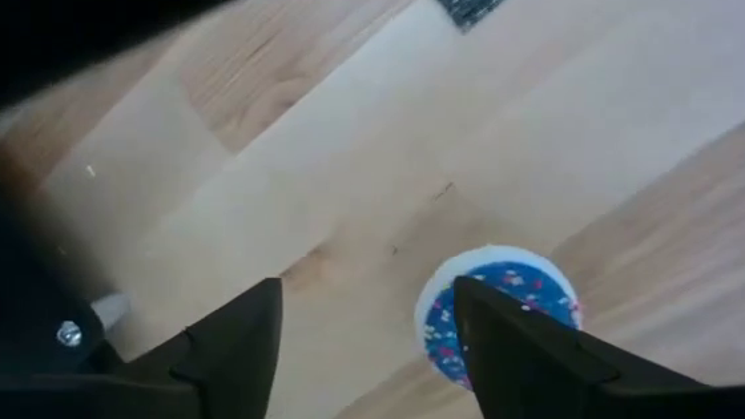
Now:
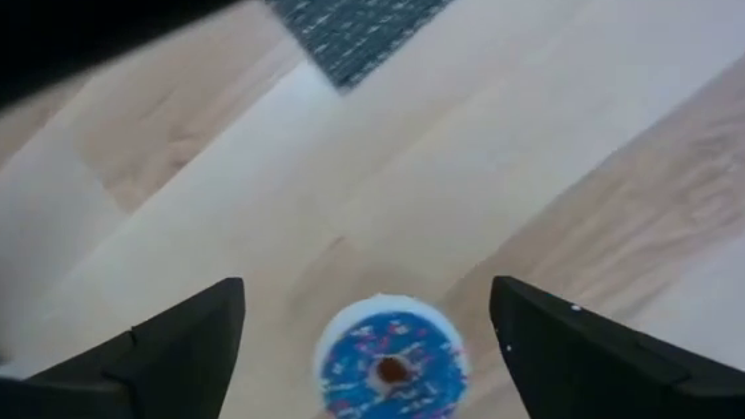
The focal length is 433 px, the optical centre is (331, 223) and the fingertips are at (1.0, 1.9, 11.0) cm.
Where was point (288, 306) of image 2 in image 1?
[392, 252]
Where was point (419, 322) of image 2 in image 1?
[535, 274]
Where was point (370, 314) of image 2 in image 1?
[482, 264]
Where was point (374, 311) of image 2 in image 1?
[486, 262]
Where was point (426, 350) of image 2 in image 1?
[542, 303]
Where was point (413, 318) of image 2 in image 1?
[528, 269]
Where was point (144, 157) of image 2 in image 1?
[249, 99]
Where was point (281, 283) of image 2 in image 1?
[387, 227]
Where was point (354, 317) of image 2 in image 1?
[464, 267]
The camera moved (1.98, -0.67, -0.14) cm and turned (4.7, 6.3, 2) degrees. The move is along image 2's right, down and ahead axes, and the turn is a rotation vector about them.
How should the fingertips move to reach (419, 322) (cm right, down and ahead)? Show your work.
In image 1: (535, 274)
Lens distortion: small
Without the rotation = (535, 274) rotated by (-4.7, -6.3, -2) degrees = (484, 301)
Shift in x = 484 - 419 = 65 px
Pixels from centre = 484 - 331 = 153 px
Depth = (focal length * move right - pixels from centre * move ahead) / shift = (433 * 1.98 - 153 * (-0.14)) / 65 = (857.34 - (-21.42)) / 65 = 878.76 / 65 = 13.5 cm
Right of the camera = (x - centre x) * depth / focal length = (419 - 331) * 13.5 / 433 = 2.7 cm
Down from the camera = (y - centre y) * depth / focal length = (322 - 223) * 13.5 / 433 = 3.1 cm
From the fingertips = (right, down, depth) - fingertips = (2.7, 3.1, 13.5) - (1.0, 1.9, 11.0) = (1.7, 1.2, 2.5) cm
Between the fingers? no
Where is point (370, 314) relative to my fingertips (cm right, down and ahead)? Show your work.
In image 1: (482, 264)
Lens distortion: small
Without the rotation = (482, 264) rotated by (-4.7, -6.3, -2) degrees = (434, 294)
Shift in x = 434 - 370 = 64 px
Pixels from centre = 434 - 331 = 103 px
Depth = (focal length * move right - pixels from centre * move ahead) / shift = (433 * 1.98 - 103 * (-0.14)) / 64 = (857.34 - (-14.42)) / 64 = 871.76 / 64 = 13.6 cm
Right of the camera = (x - centre x) * depth / focal length = (370 - 331) * 13.6 / 433 = 1.2 cm
Down from the camera = (y - centre y) * depth / focal length = (314 - 223) * 13.6 / 433 = 2.9 cm
From the fingertips = (right, down, depth) - fingertips = (1.2, 2.9, 13.6) - (1.0, 1.9, 11.0) = (0.2, 1.0, 2.6) cm
Between the fingers? no
